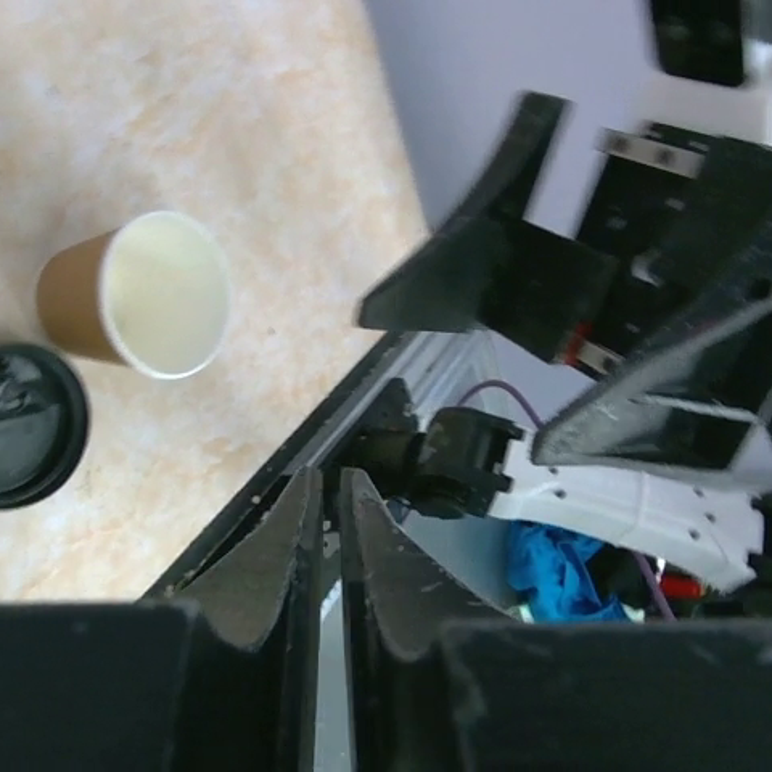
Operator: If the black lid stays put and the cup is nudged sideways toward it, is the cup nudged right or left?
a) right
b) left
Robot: b
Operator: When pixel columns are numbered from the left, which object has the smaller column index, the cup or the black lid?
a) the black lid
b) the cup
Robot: a
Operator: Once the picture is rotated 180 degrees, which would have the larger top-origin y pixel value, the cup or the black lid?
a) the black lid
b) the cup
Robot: b
